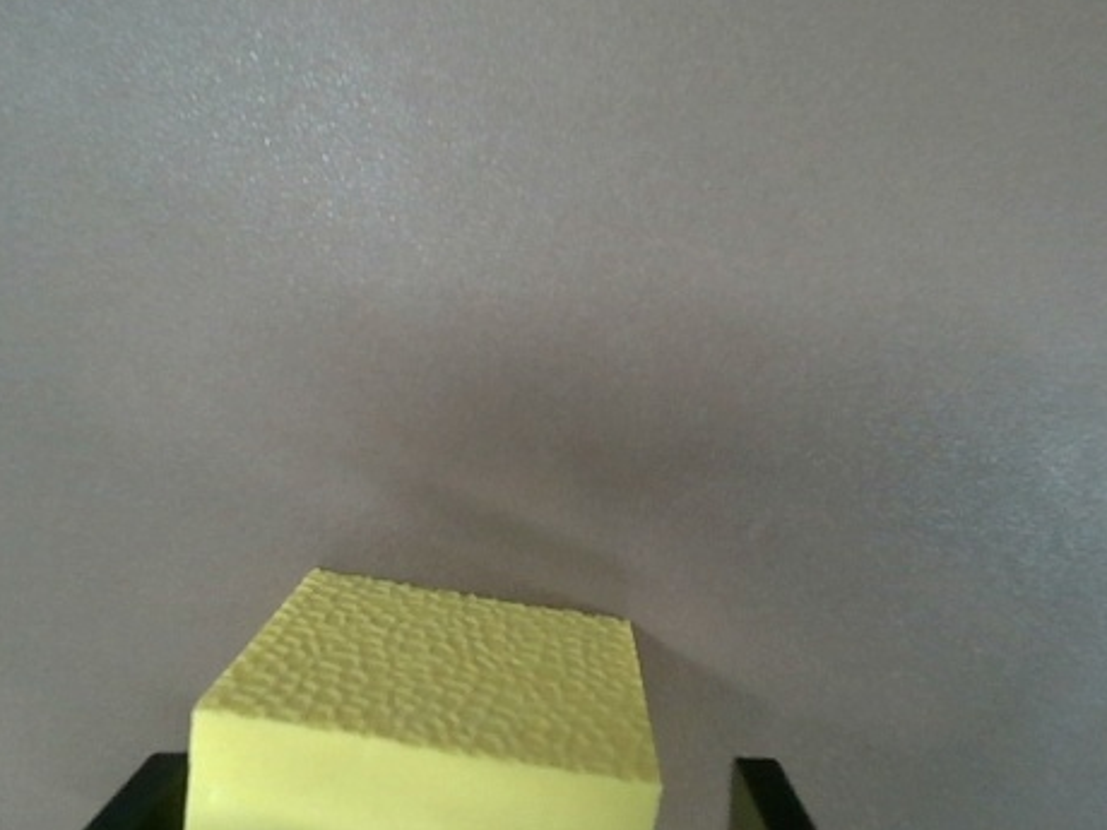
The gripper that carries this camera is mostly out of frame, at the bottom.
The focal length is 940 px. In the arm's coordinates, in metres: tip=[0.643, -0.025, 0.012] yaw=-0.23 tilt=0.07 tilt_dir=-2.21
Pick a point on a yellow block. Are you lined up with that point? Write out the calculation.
Yellow block: pixel (429, 802)
Where the gripper would land: (464, 812)
Offset right in the picture ≈ 0.000 m
Offset up in the picture ≈ 0.025 m
Picture right, in the arm's axes = (cos(yaw), sin(yaw)) = (cos(-0.23), sin(-0.23)) = (0.974, -0.228)
Picture up, in the arm's axes = (-sin(yaw), cos(yaw)) = (0.228, 0.974)
Move = offset right × picture right + offset up × picture up = 0.000 × (0.974, -0.228) + 0.025 × (0.228, 0.974) = (0.006, 0.024) m
New position = tip + move = (0.643, -0.025) + (0.006, 0.024) = (0.649, -0.001) m
Length of the move = √(0.006² + 0.024²) = 0.025 m
Lined up (within 0.02 m)? 0.025 ≥ 0.02, so no
